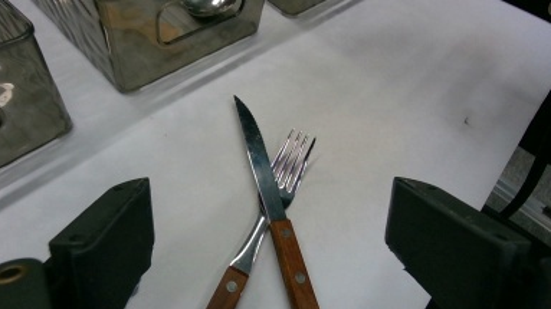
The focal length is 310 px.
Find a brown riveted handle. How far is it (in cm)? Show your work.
Pixel: (298, 283)
Edges: (285, 287), (309, 279)
Span in pixels = sqrt((309 - 285)**2 + (287 - 279)**2) = 25 px
Physical span ~ 1.5 cm
Depth = focal length * physical span / span in pixels = 310 * 1.5 / 25 = 18.6 cm
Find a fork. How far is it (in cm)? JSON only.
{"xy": [289, 163], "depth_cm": 22.9}
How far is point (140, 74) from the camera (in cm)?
23.1
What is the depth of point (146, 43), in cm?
21.4
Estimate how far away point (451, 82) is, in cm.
31.0
